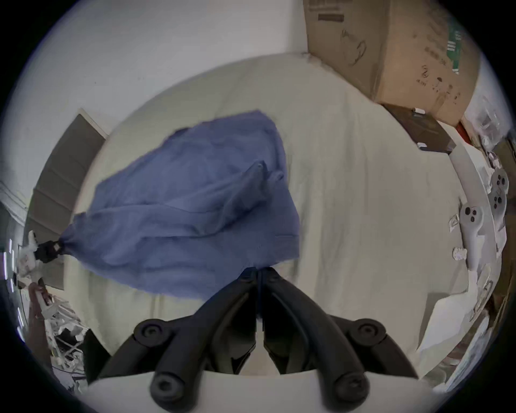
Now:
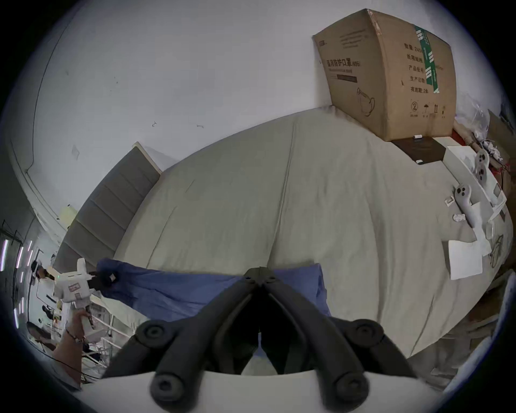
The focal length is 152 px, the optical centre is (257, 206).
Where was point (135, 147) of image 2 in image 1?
[78, 115]
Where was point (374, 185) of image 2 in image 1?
[344, 172]
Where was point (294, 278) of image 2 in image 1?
hidden
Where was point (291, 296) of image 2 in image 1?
on the gripper
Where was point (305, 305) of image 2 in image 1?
on the gripper
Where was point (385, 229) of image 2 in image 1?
[341, 269]
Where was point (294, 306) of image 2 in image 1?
on the gripper
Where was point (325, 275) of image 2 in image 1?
hidden
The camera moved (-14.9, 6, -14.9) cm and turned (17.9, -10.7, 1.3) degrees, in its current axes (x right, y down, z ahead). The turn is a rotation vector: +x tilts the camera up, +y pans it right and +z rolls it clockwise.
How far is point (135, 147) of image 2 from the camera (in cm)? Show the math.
Same point in image 1: (78, 115)
Lens distortion: too large to triangulate
Depth by eye: about 95.3 cm
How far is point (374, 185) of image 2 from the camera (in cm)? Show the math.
Same point in image 1: (344, 172)
Lens distortion: too large to triangulate
Depth by eye: about 31.9 cm
